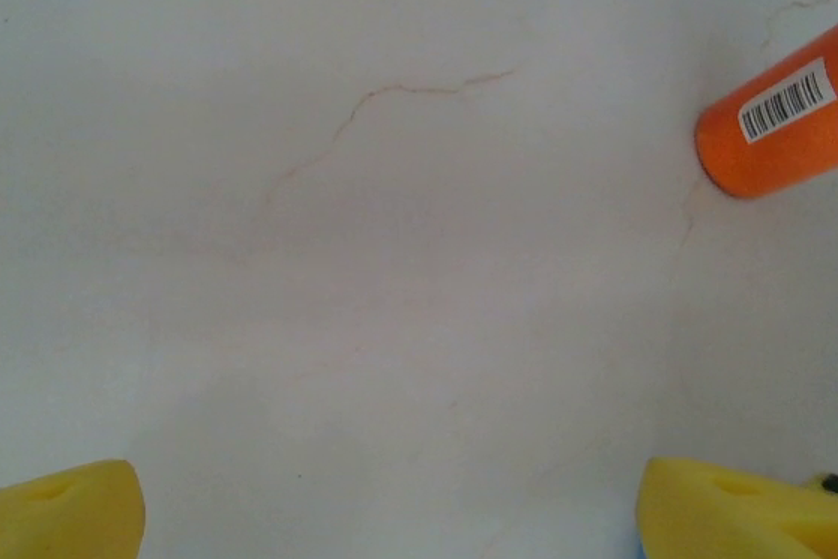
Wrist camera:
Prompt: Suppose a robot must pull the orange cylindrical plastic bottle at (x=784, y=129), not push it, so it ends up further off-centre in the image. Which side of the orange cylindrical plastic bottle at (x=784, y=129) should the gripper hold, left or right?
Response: right

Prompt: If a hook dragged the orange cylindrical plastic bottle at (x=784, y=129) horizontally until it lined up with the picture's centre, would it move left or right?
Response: left

